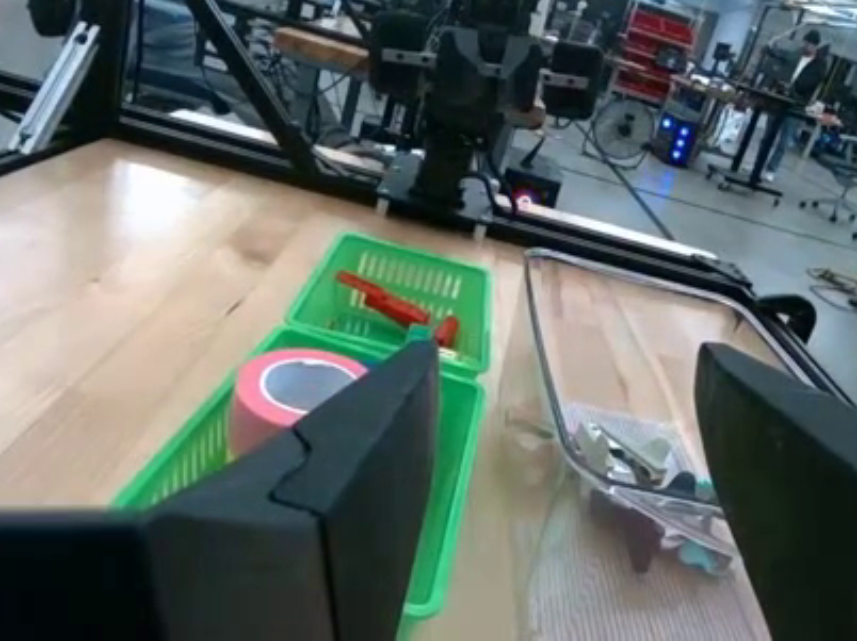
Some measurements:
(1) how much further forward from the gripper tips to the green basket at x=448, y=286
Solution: 37.1 cm.
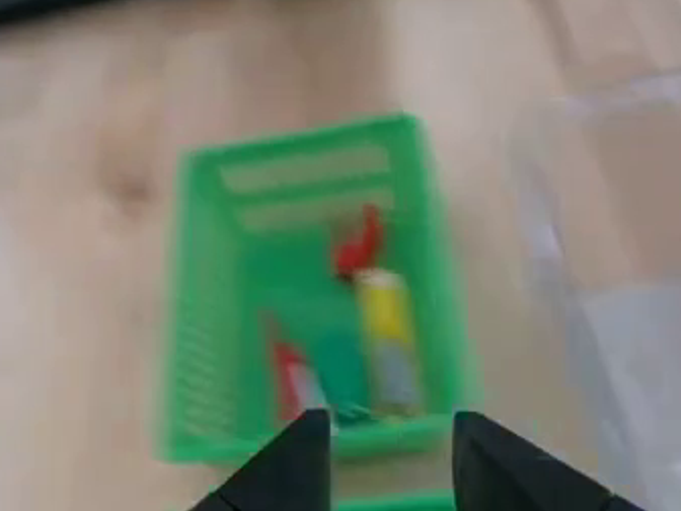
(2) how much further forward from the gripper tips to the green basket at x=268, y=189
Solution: 22.5 cm.
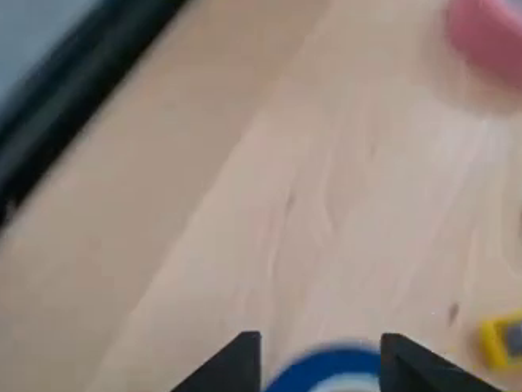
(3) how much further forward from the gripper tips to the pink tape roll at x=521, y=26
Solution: 13.4 cm.
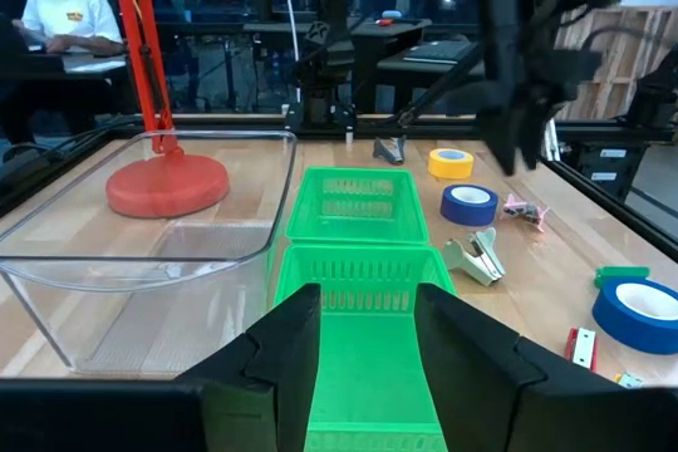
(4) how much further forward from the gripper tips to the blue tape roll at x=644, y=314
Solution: 16.9 cm.
